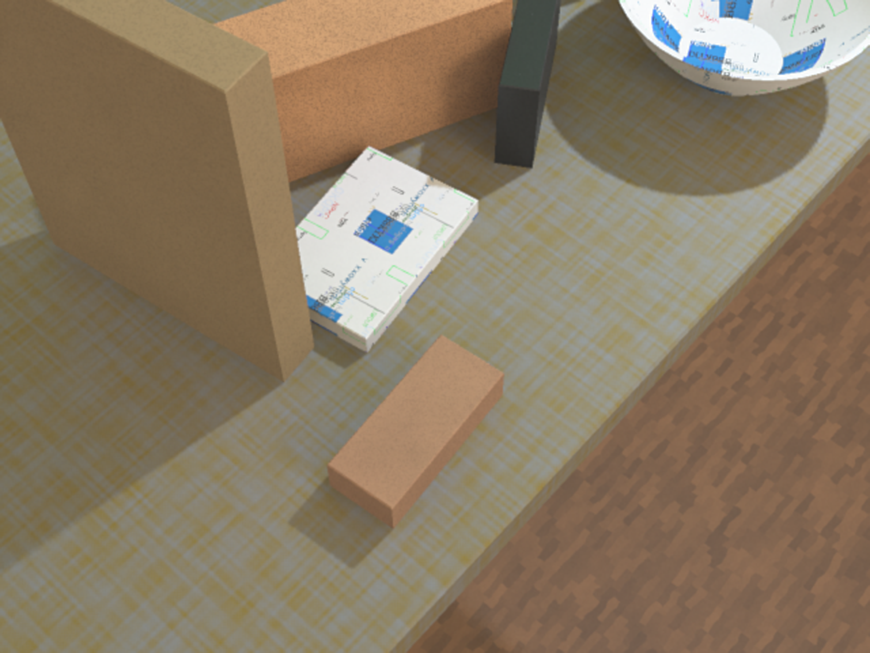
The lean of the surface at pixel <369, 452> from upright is 90°.
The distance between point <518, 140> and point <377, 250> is 4.7 inches.
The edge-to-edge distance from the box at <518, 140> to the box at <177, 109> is 7.0 inches.
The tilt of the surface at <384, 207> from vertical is 90°.
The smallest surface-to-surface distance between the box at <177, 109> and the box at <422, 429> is 2.5 inches.
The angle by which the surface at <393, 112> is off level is 90°.
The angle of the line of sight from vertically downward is 33°.
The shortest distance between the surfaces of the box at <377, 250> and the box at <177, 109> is 0.5 inches.
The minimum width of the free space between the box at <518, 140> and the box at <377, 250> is 1.6 inches.
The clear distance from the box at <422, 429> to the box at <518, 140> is 6.0 inches.
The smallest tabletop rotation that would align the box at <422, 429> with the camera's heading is 37°.
